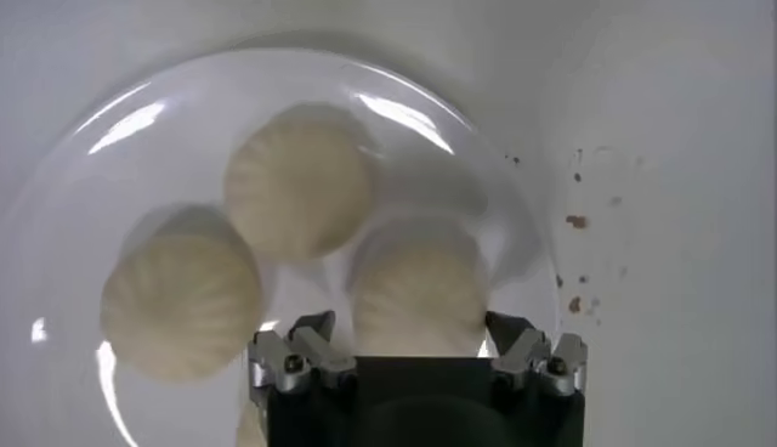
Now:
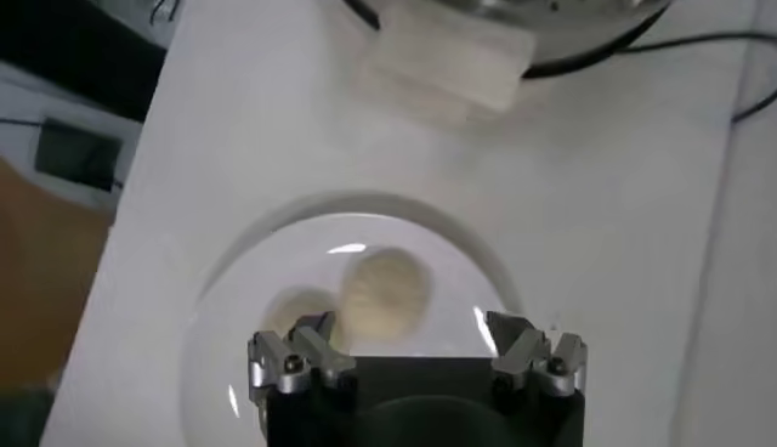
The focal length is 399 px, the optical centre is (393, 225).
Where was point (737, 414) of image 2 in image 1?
out of view
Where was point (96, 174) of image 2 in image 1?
out of view
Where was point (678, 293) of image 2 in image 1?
[729, 100]
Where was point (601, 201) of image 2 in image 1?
out of view
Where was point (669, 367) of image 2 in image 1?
[736, 209]
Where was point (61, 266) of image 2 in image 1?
out of view
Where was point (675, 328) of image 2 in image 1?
[734, 152]
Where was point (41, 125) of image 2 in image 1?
out of view
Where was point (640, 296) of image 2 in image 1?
[676, 117]
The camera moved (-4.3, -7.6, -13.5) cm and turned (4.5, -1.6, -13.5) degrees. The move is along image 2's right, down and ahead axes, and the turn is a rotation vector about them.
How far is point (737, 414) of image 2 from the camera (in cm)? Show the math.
Match in image 1: out of view, so can't triangulate
Estimated depth ≈ 39.2 cm
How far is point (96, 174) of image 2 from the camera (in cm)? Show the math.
Match in image 1: out of view, so can't triangulate
Estimated depth ≈ 82.8 cm
